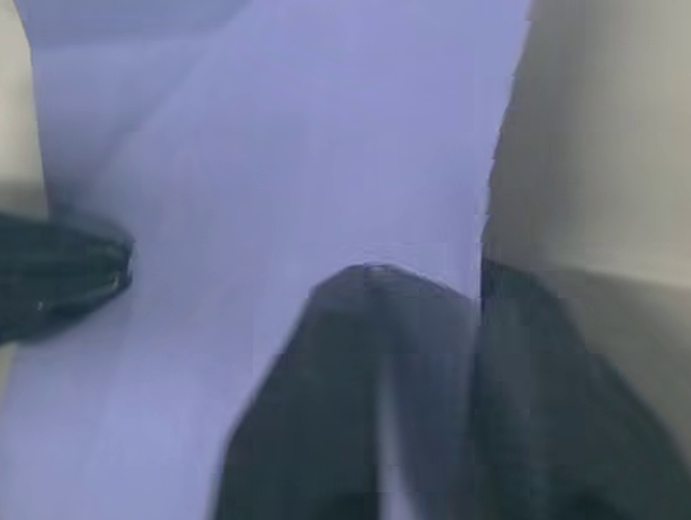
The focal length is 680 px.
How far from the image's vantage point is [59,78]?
0.187 meters

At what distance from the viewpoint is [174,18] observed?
161 millimetres

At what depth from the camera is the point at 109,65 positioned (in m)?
0.175

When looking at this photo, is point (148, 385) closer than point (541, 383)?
No

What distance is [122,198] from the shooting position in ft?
0.553

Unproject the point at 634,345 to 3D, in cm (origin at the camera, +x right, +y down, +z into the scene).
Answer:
(3.8, 1.1, 8.8)

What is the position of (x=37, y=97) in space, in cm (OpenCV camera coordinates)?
(-8.9, -4.7, 19.3)

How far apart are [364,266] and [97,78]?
10.8 centimetres

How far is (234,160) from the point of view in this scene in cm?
14.2

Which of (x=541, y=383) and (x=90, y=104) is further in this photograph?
(x=90, y=104)

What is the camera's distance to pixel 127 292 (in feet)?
0.532

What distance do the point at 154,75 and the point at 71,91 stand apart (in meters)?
0.035

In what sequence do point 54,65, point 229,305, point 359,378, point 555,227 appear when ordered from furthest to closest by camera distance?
point 54,65, point 229,305, point 555,227, point 359,378

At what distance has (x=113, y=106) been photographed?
0.568 feet

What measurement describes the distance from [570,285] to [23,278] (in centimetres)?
12.2

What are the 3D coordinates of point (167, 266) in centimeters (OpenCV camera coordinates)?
(-4.0, 0.1, 15.4)

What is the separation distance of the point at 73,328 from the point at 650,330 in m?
0.137

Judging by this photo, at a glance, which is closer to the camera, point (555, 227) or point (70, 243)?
point (555, 227)

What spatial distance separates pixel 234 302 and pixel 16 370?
0.087m

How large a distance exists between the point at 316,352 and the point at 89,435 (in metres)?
0.117

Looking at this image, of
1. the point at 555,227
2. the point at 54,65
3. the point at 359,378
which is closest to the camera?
the point at 359,378

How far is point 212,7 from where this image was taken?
15.4 cm

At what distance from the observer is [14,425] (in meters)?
0.186
